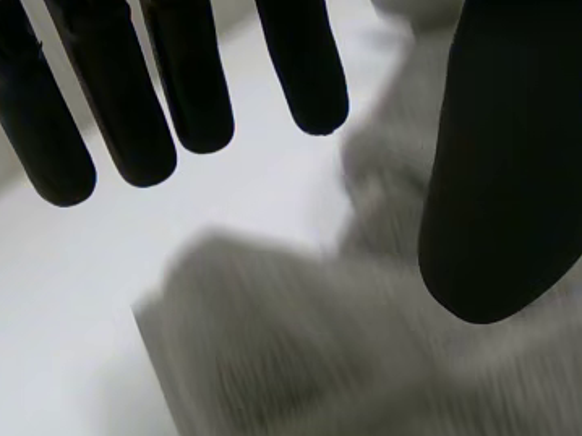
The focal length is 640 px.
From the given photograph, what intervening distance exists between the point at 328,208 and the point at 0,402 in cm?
26.1

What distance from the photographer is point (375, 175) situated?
0.45 metres

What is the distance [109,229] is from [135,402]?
18.4 centimetres

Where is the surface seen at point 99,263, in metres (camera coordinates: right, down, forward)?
(-0.152, 0.036, 0.498)

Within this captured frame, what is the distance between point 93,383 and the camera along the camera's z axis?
1.339 feet

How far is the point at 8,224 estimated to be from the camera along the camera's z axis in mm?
576

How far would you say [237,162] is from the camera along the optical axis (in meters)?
0.54

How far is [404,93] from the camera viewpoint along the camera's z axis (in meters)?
0.51

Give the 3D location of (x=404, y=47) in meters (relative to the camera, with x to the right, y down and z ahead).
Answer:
(0.099, -0.150, 0.567)

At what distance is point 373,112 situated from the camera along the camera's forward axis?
0.51m

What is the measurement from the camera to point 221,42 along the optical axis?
72.8cm

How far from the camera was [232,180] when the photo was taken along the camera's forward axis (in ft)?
1.73

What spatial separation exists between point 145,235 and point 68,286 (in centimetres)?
7.1

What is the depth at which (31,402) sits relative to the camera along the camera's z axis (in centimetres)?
40.6

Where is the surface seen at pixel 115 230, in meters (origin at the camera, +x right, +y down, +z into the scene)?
(-0.145, 0.011, 0.523)
